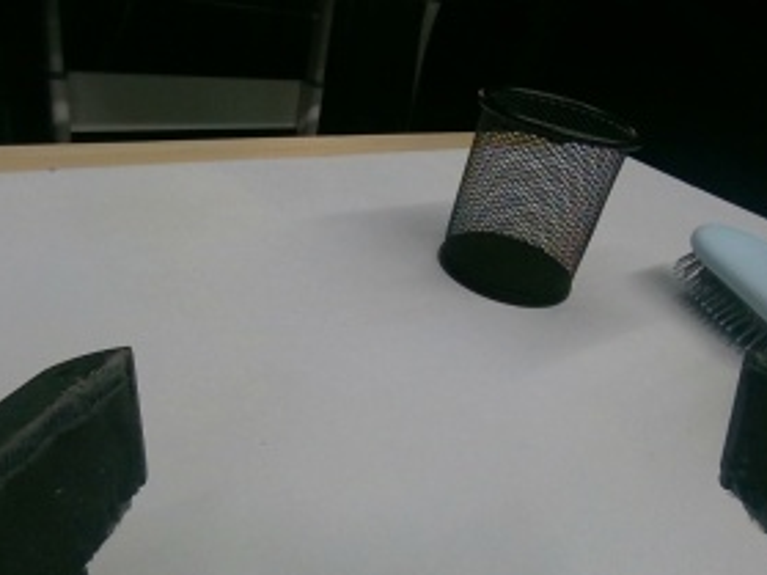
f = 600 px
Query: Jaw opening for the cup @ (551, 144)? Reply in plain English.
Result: The estimated width of the cup @ (551, 144) is 0.074 m.
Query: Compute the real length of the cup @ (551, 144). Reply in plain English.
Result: The estimate for the length of the cup @ (551, 144) is 0.119 m.
